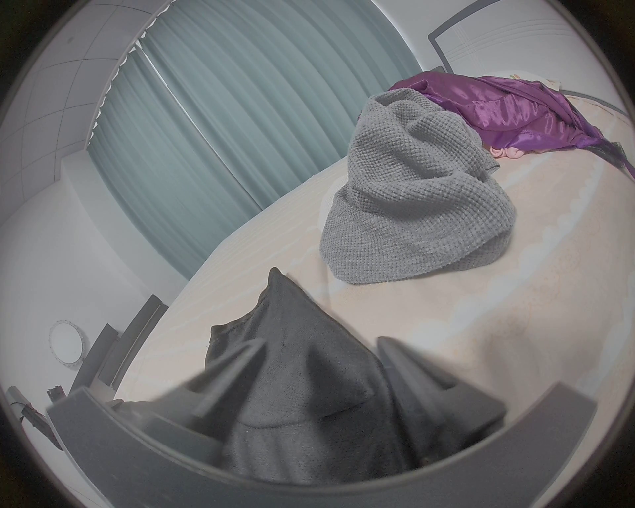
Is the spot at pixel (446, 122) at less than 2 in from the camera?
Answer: no
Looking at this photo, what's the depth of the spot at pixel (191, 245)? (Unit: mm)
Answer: It's roughly 1802 mm from the lens.
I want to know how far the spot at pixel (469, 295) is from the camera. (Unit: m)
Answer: Maybe 0.078 m.
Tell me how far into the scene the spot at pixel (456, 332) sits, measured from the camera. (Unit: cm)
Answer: Roughly 7.0 cm from the viewpoint.
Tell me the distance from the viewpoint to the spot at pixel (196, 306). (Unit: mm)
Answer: 360 mm or so.
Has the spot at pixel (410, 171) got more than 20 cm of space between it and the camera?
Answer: no
